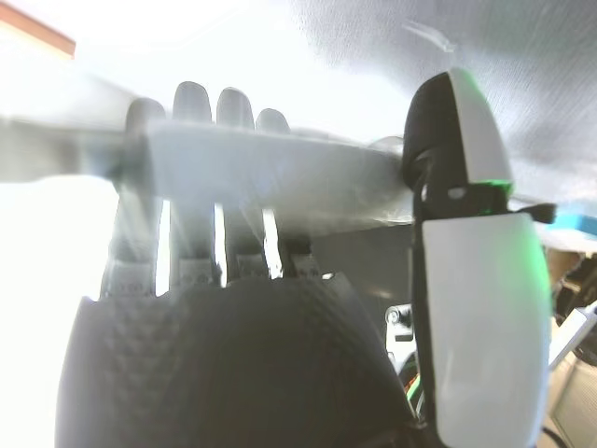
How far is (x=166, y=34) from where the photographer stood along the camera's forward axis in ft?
0.484

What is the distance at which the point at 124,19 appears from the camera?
14.3cm

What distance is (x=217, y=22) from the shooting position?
4.97 inches

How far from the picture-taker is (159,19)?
0.443 feet

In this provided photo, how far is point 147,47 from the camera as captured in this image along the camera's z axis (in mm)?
165

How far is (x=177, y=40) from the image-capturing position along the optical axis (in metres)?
0.150

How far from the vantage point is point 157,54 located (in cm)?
17.2

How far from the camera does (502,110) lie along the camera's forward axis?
5.12 inches
